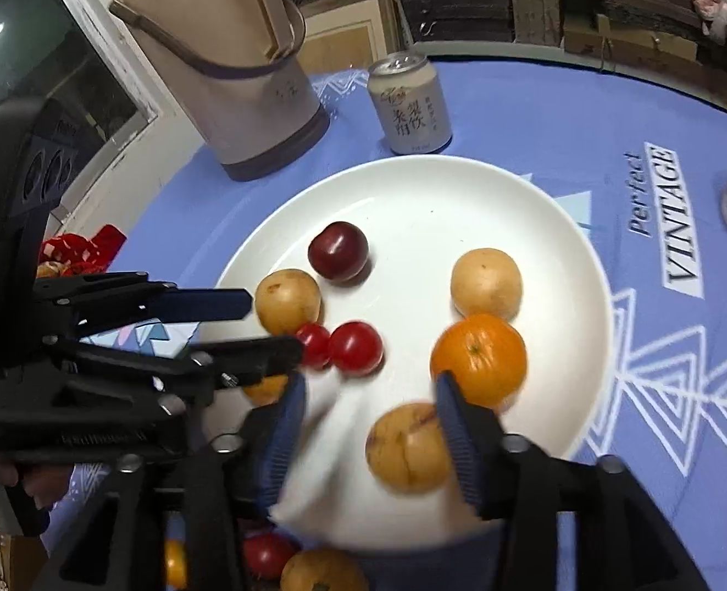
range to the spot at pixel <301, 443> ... 184 mm.
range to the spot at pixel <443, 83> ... 355 mm.
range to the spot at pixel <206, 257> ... 326 mm.
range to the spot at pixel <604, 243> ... 189 mm.
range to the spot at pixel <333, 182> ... 258 mm.
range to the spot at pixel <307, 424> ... 190 mm.
